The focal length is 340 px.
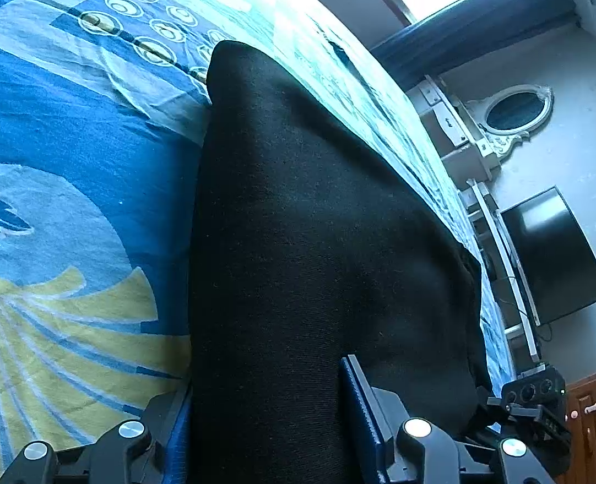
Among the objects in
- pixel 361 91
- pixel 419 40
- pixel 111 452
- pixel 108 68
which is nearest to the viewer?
pixel 111 452

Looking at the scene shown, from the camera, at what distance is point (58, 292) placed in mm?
82

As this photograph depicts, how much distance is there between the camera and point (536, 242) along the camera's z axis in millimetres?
1668

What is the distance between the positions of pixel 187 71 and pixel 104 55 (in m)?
0.060

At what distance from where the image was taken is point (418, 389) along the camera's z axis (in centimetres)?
16.8

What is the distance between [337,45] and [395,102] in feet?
1.209

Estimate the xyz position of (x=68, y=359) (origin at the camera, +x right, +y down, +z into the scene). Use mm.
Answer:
(-66, 32, 76)

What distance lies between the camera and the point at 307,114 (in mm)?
188

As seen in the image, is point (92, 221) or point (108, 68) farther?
point (108, 68)

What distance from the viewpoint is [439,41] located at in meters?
2.441

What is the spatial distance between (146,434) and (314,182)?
0.126 metres

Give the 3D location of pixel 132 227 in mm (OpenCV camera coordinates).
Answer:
(-61, -6, 114)

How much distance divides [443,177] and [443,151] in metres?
1.440

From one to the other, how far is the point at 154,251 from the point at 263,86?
11.3cm

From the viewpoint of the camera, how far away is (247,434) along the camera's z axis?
0.081 meters

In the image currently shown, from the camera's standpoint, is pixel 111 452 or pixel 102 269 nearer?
pixel 111 452

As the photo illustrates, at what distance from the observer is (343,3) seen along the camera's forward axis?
2361 millimetres

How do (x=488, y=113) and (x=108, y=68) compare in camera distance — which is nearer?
(x=108, y=68)

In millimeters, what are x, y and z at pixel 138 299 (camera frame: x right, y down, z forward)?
(-54, 19, 104)

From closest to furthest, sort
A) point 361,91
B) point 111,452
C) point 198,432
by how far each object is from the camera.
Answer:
point 111,452 < point 198,432 < point 361,91

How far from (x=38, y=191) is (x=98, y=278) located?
0.039m

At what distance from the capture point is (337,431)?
0.090m

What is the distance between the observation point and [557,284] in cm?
145.0
